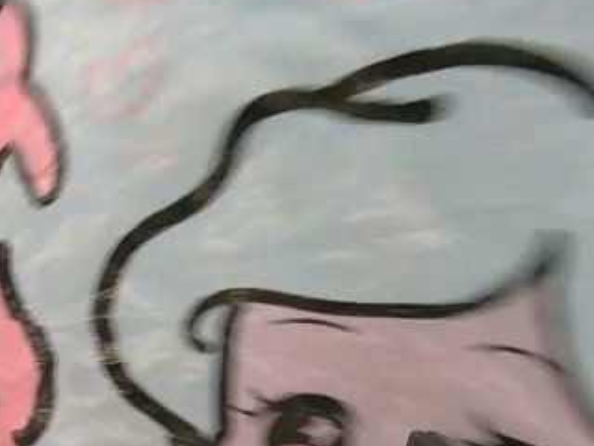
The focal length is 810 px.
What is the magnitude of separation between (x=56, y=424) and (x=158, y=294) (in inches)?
1.80

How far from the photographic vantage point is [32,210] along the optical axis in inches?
8.15

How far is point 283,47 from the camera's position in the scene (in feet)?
0.678

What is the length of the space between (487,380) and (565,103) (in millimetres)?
69

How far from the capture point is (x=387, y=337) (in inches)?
8.17

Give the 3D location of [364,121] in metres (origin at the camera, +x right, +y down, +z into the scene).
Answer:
(0.016, -0.024, 0.207)

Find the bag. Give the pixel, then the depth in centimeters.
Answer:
(270, 324), 20.7 centimeters

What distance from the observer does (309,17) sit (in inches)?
8.14

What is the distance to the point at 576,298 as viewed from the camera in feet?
0.681

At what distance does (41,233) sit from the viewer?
20.7 centimetres

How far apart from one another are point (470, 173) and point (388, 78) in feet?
0.100

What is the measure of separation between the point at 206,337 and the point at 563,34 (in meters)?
0.113

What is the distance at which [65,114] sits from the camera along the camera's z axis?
0.207m

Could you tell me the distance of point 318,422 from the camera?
0.681ft

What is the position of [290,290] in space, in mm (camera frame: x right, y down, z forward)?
(-2, 17, 207)
